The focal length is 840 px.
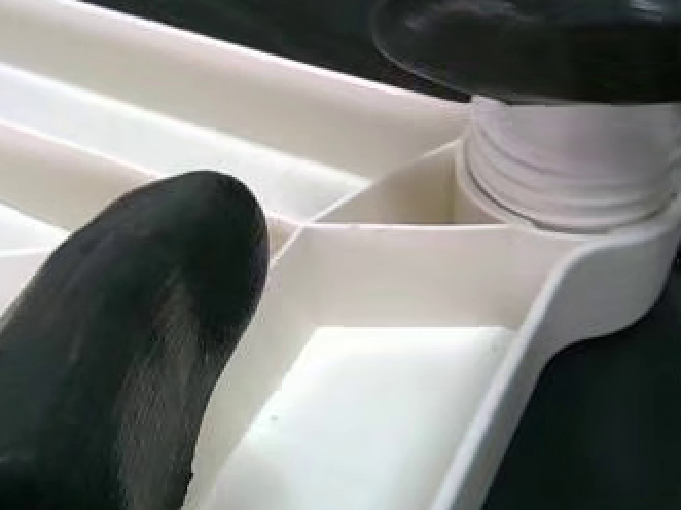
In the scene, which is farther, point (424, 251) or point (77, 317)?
point (424, 251)

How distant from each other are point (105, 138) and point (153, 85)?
1.8cm

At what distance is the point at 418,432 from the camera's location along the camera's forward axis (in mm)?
145

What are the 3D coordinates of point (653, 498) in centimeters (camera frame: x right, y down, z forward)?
(5.8, 4.5, 15.5)

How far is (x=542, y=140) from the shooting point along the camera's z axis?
144 mm

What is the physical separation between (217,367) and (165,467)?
0.061ft

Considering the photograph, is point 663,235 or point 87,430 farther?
point 663,235

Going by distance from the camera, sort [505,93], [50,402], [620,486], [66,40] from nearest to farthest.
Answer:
[50,402]
[505,93]
[620,486]
[66,40]

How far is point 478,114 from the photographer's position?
0.509 ft

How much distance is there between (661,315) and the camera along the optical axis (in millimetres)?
182

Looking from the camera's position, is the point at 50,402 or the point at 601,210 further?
the point at 601,210

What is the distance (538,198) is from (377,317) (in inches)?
1.50

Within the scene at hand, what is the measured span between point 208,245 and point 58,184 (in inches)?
5.06

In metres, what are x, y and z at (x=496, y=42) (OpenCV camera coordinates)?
(0.023, -0.031, 0.116)

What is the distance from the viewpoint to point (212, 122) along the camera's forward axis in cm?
20.8

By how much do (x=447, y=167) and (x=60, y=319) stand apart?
11.3 cm

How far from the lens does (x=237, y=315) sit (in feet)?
0.312

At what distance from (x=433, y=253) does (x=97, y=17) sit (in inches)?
4.41

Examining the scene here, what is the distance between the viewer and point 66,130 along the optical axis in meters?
0.214

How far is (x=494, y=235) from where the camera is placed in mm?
151

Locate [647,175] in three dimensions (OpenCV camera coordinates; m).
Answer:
(0.056, -0.014, 0.147)

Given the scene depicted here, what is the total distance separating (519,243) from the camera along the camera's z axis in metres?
0.151

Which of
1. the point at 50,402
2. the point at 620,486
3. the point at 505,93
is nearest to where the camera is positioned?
the point at 50,402
